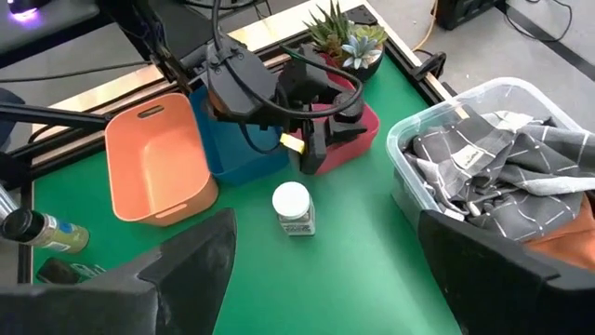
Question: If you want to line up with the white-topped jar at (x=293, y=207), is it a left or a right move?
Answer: Left.

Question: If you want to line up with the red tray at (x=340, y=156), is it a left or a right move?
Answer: Right.

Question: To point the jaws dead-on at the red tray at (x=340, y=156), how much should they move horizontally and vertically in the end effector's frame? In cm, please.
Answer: Right 5.2 cm and down 9.4 cm.

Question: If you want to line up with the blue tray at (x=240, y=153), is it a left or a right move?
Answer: Left.

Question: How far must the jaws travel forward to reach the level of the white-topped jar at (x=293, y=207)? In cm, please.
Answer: 23.0 cm.

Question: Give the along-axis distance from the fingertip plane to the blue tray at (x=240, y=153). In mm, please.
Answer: 416 mm.

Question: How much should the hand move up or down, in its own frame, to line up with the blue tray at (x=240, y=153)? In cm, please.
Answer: Down 10.5 cm.

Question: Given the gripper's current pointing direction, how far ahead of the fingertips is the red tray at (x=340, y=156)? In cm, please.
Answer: 35.9 cm.

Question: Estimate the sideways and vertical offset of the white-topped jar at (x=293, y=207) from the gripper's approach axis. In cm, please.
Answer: Left 2.0 cm and down 11.5 cm.

